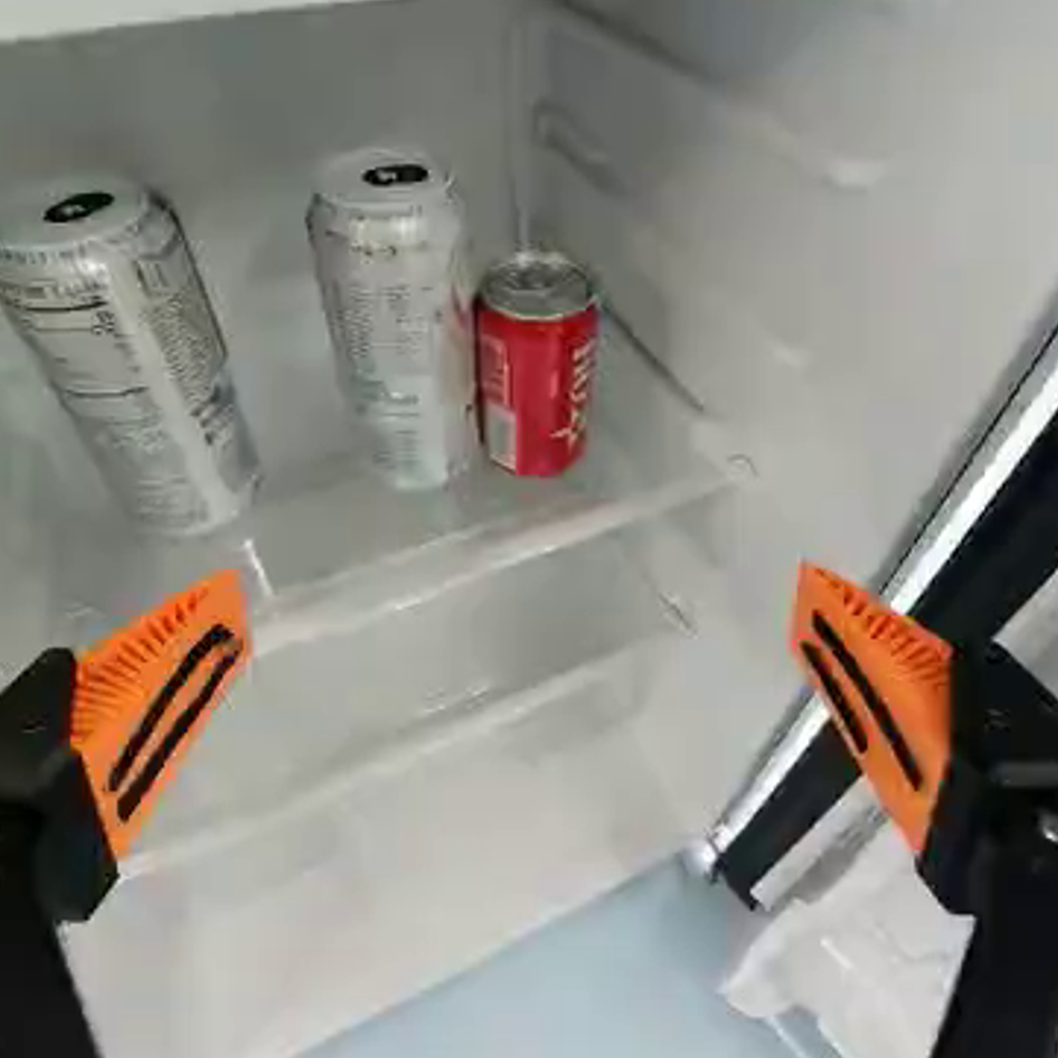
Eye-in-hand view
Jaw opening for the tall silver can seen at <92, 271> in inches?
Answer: 2.6 in
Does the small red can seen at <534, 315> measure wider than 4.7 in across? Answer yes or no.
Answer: no
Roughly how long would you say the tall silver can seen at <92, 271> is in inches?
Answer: 6.1 in
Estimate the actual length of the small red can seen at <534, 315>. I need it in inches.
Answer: 4.2 in
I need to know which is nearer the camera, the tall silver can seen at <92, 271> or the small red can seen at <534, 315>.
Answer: the tall silver can
